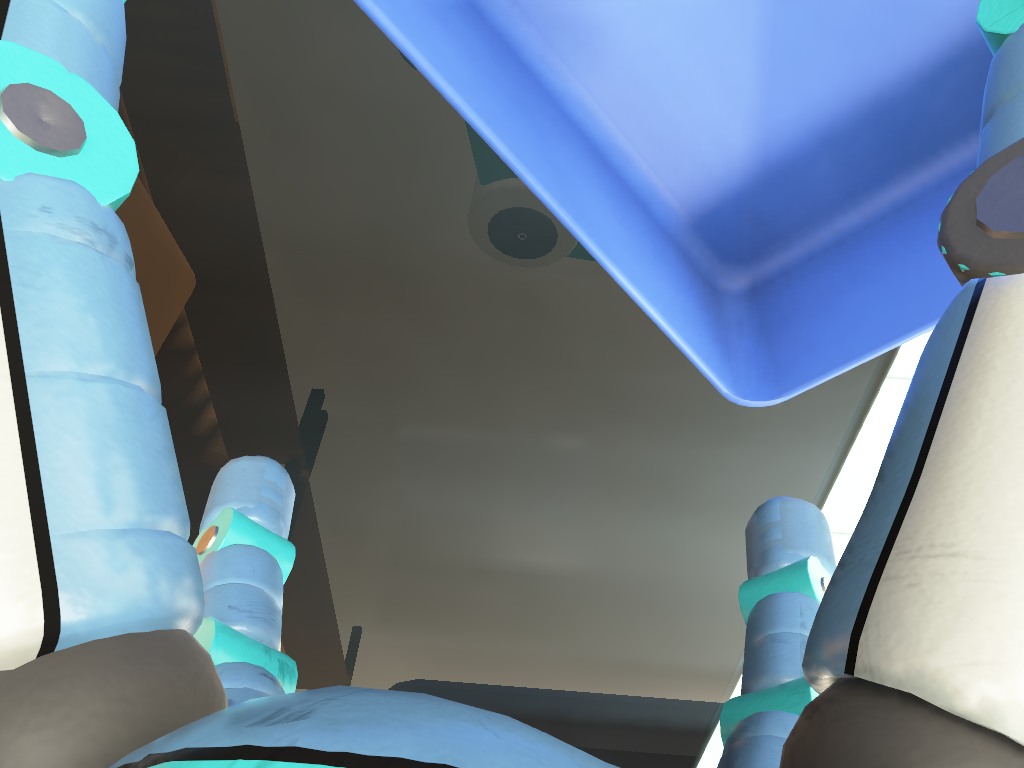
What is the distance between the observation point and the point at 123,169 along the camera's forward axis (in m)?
0.063

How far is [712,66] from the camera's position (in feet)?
0.683

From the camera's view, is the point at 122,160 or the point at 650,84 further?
the point at 650,84

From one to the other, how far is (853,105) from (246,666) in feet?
0.641

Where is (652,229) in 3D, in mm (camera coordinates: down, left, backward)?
(-43, -39, -227)

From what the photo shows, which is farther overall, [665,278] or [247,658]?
[665,278]

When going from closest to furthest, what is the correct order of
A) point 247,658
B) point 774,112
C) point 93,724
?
point 93,724 < point 247,658 < point 774,112

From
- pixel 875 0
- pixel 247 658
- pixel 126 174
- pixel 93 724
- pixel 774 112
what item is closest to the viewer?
pixel 93 724

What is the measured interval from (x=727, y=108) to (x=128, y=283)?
18.9 centimetres

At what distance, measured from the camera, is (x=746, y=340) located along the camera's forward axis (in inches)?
9.20

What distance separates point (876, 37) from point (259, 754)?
0.721ft

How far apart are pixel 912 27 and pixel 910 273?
0.059m

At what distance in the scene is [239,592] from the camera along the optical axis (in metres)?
0.127

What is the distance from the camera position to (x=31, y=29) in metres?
0.063

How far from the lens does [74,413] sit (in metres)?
0.050

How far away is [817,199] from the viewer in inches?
9.13

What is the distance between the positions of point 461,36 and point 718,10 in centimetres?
6.6

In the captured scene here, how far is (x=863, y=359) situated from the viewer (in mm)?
204

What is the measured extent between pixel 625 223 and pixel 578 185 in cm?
2.1

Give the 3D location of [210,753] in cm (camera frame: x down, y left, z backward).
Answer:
(1.5, 1.2, -3.3)

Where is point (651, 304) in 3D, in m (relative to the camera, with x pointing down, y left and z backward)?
(-0.019, -0.034, -0.197)

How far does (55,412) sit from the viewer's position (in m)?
0.049

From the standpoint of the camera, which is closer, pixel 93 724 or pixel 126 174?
pixel 93 724
